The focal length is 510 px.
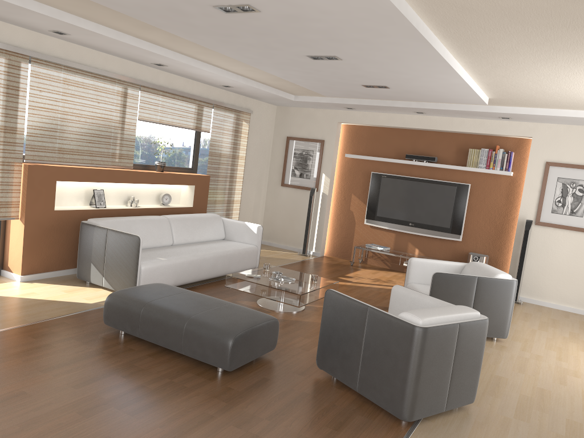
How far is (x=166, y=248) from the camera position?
5.90 metres

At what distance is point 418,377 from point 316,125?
6161mm

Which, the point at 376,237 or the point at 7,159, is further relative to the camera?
the point at 376,237

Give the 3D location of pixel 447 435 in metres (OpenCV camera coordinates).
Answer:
(0.96, 1.34, 3.13)

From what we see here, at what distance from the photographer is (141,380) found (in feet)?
11.0

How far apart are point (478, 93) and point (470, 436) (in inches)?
144

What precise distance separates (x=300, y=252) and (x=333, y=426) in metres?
5.89

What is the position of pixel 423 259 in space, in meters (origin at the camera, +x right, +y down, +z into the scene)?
(1.48, 0.45, 5.69)

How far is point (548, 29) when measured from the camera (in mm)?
3254

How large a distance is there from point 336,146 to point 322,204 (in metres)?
1.02

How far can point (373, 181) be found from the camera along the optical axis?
8.39 metres

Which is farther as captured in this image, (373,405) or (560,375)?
(560,375)

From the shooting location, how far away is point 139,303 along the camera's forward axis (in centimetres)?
393

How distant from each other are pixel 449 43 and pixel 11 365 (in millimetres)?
3864

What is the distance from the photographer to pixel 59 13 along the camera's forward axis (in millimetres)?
4332

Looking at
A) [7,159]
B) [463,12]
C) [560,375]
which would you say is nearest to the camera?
[463,12]

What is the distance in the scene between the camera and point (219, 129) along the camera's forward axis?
7.72 metres

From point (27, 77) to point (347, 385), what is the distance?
4.19m

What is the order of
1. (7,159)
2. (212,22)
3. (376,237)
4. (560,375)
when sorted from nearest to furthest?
1. (212,22)
2. (560,375)
3. (7,159)
4. (376,237)

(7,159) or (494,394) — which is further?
(7,159)

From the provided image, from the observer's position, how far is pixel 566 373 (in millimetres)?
4477

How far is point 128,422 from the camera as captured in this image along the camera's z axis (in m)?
2.83

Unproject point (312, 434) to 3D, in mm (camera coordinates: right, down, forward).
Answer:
(121, 1254, 2947)
